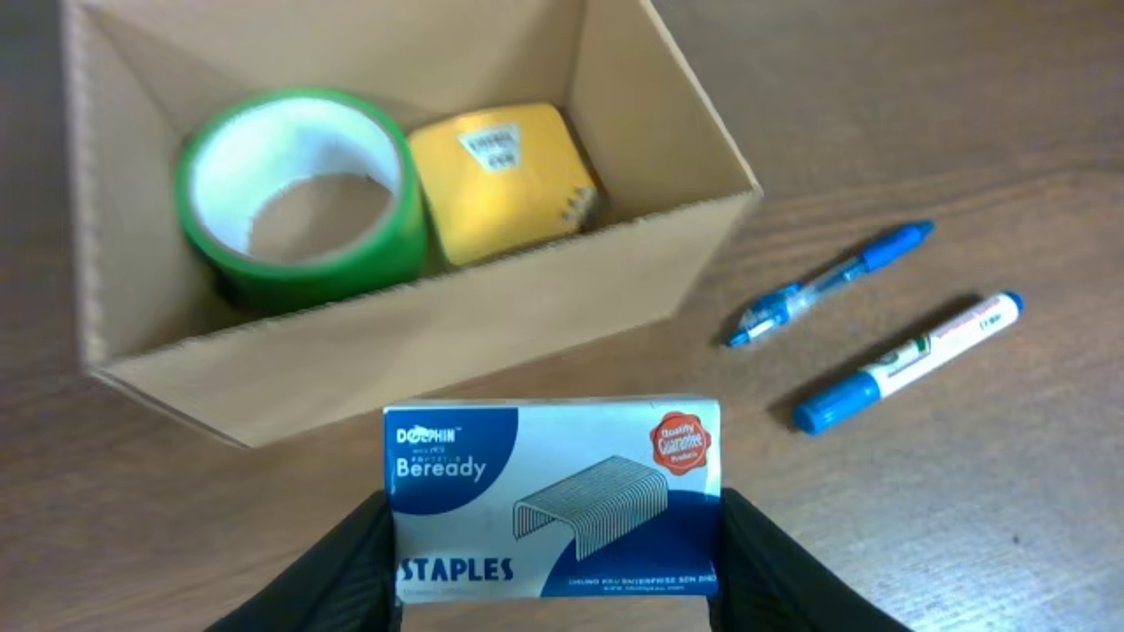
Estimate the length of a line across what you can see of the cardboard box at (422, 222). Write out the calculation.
Real size ≈ 18.9 cm
Edge pixels: (76, 222), (734, 222)
Size in pixels = 734 - 76 = 658 px
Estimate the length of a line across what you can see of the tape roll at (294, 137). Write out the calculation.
Real size ≈ 8.7 cm
Edge pixels: (181, 224), (415, 172)
Size in pixels = √((415 - 181)² + (224 - 172)²) = 240 px
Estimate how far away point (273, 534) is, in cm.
21.5
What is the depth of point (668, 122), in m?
0.212
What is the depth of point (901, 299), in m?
0.289
